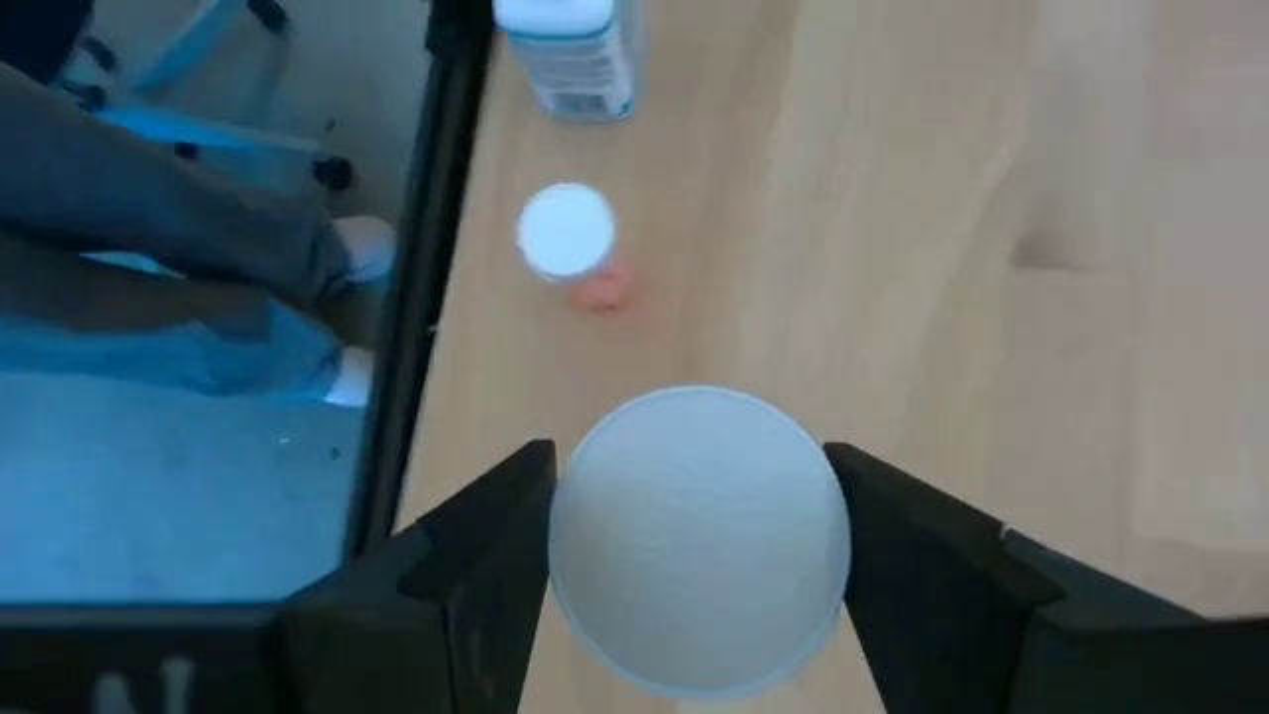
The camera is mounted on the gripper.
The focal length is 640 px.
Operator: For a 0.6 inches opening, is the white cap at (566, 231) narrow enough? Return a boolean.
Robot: False
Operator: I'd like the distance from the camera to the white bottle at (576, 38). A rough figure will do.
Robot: Approx. 8 inches
